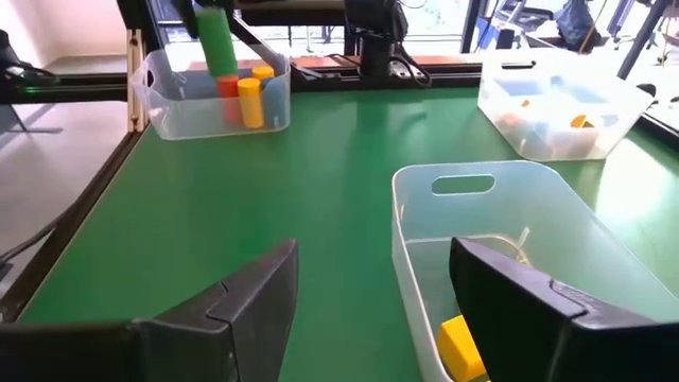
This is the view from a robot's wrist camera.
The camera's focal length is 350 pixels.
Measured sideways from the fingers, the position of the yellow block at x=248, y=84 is 140 mm to the left.
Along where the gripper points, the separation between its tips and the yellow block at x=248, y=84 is 376 mm.
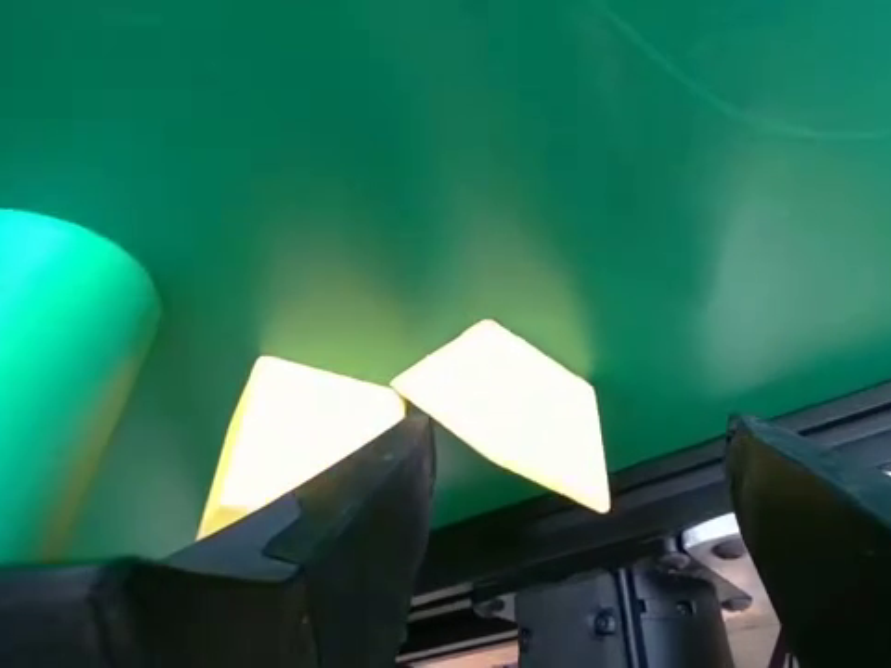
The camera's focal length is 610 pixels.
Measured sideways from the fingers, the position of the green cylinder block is 78 mm to the left.
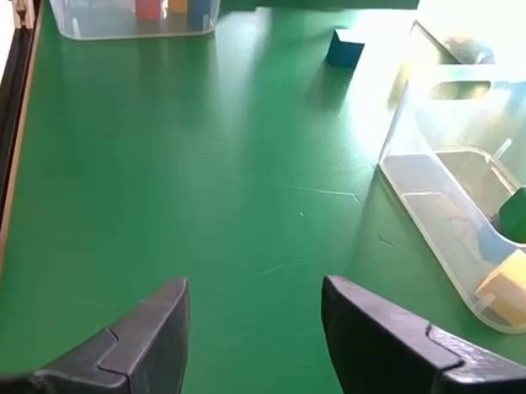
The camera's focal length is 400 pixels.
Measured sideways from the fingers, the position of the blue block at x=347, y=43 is 124 mm to the right.
